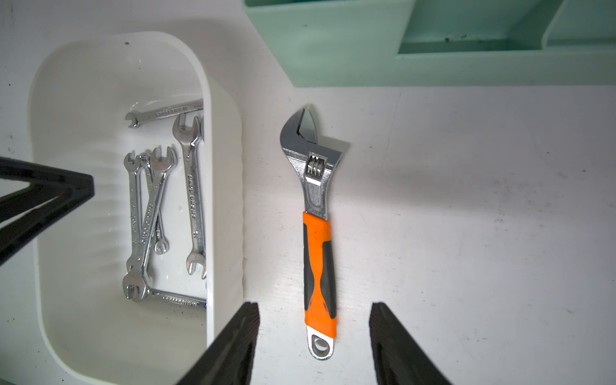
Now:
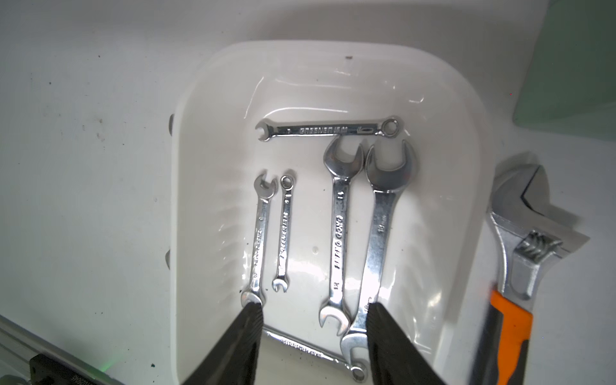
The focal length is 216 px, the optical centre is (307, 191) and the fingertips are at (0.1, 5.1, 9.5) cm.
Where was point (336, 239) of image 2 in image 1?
[190, 194]
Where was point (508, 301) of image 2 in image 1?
[308, 214]
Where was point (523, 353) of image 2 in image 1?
[327, 252]
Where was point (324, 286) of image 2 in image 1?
[190, 239]
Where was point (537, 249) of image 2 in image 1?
[316, 169]
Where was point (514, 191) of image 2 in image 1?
[292, 129]
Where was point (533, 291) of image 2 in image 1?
[322, 202]
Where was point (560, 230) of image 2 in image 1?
[323, 151]
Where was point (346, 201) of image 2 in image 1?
[192, 162]
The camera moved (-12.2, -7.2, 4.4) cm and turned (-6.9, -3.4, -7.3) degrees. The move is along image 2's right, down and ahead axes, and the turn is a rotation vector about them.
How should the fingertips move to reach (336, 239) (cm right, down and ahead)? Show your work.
Match in image 1: (190, 194)
Lens distortion: small
Without the rotation = (190, 194) rotated by (6.9, 3.4, 7.3) degrees = (207, 154)
Parallax in x = 207 - 336 = -129 px
Pixels from centre = 207 - 307 = -100 px
Depth = (focal length * move right - pixels from centre * move ahead) / parallax = (216 * (-12.2) - (-100) * 4.4) / (-129) = (-2635.2 - (-440)) / (-129) = -2195.2 / (-129) = 17.0 cm
Right of the camera ≈ 2.3 cm
Down from the camera ≈ 3.6 cm
From the fingertips = (right, down, depth) - fingertips = (2.3, 3.6, 17.0) - (0.1, 5.1, 9.5) = (2.2, -1.5, 7.5) cm
Would the fingertips close on that exact spot? no
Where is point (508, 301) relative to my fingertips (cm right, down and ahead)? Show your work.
Match in image 1: (308, 214)
Lens distortion: small
Without the rotation = (308, 214) rotated by (6.9, 3.4, 7.3) degrees = (320, 189)
Parallax in x = 320 - 508 = -188 px
Pixels from centre = 320 - 307 = 13 px
Depth = (focal length * move right - pixels from centre * move ahead) / parallax = (216 * (-12.2) - 13 * 4.4) / (-188) = (-2635.2 - 57.2) / (-188) = -2692.4 / (-188) = 14.3 cm
Right of the camera ≈ 13.3 cm
Down from the camera ≈ 6.8 cm
From the fingertips = (right, down, depth) - fingertips = (13.3, 6.8, 14.3) - (0.1, 5.1, 9.5) = (13.2, 1.7, 4.8) cm
Would the fingertips close on that exact spot? no
